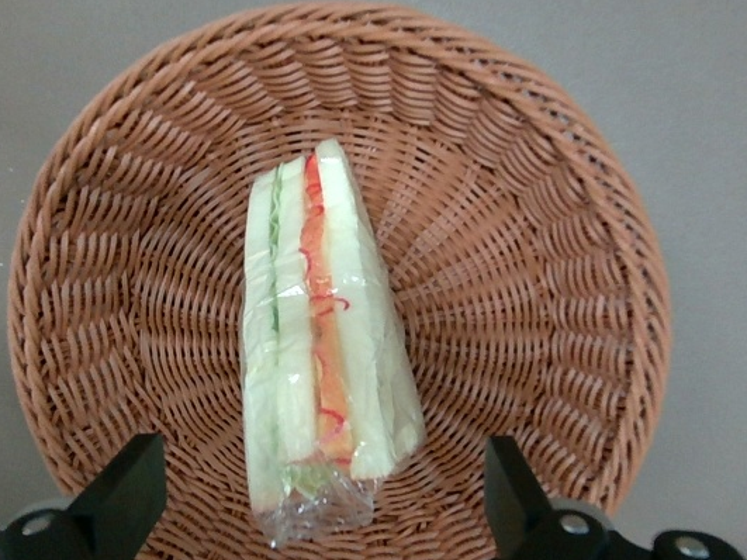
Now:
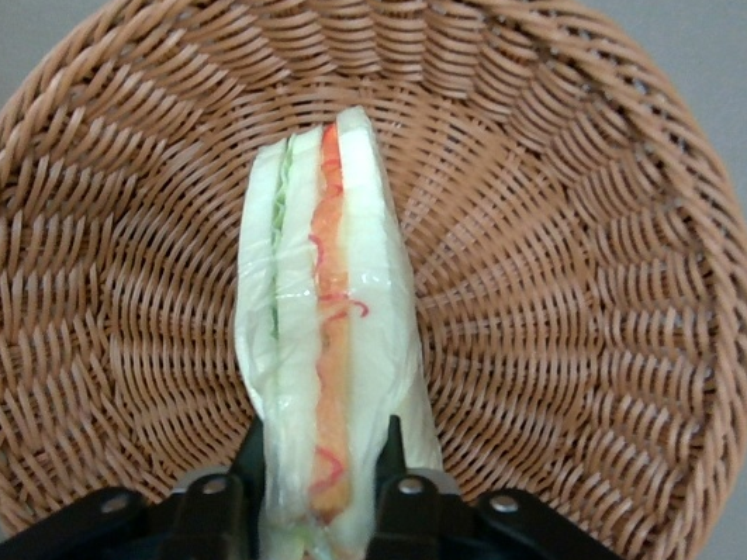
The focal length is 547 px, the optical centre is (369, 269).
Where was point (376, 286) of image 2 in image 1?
[354, 284]
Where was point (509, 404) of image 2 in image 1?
[475, 379]
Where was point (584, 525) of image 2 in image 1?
[539, 477]
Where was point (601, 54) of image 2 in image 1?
[530, 93]
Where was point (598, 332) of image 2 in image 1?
[548, 317]
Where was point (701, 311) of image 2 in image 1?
[621, 297]
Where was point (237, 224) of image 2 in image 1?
[242, 236]
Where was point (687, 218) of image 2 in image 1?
[604, 223]
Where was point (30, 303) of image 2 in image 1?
[75, 305]
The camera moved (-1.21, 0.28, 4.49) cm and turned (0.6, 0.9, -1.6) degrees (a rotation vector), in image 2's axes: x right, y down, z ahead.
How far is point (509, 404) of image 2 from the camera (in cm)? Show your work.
Match in image 1: (475, 379)
Lens distortion: small
With the camera's turn undone = (475, 379) rotated by (-0.6, -0.9, 1.6) degrees = (463, 387)
Parallax in x = 463 − 509 = -46 px
Pixels from centre = 463 − 369 = 94 px
Depth = (focal length × move right − pixels from centre × move ahead) ÷ parallax = (547 × (-1.21) − 94 × 4.49) ÷ (-46) = (-661.87 − 422.06) ÷ (-46) = -1083.93 ÷ (-46) = 23.6 cm
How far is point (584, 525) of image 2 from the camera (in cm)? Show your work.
Match in image 1: (539, 477)
Lens distortion: small
With the camera's turn undone = (539, 477) rotated by (-0.6, -0.9, 1.6) degrees = (524, 487)
Parallax in x = 524 − 584 = -60 px
Pixels from centre = 524 − 369 = 155 px
Depth = (focal length × move right − pixels from centre × move ahead) ÷ parallax = (547 × (-1.21) − 155 × 4.49) ÷ (-60) = (-661.87 − 695.95) ÷ (-60) = -1357.82 ÷ (-60) = 22.6 cm
